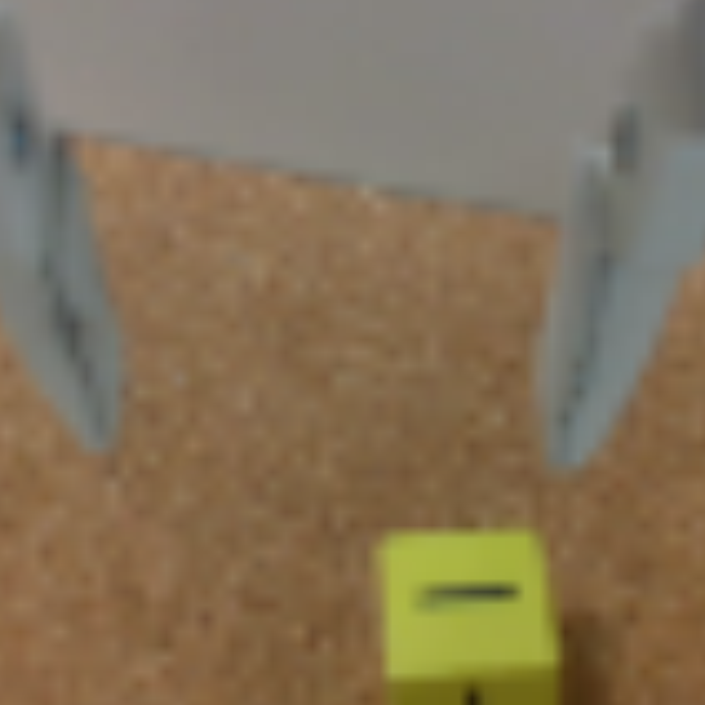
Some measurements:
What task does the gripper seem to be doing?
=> It seems to be approaching a small block to pick it up.
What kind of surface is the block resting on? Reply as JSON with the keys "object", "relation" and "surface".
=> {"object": "block", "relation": "on", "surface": "brown speckled cork-like surface"}
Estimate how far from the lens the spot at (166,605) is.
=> 31.6 cm
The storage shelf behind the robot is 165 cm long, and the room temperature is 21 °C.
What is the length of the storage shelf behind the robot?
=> 165 cm
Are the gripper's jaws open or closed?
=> The gripper's jaws are open.
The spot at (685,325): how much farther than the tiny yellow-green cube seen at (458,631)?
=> 8.5 cm
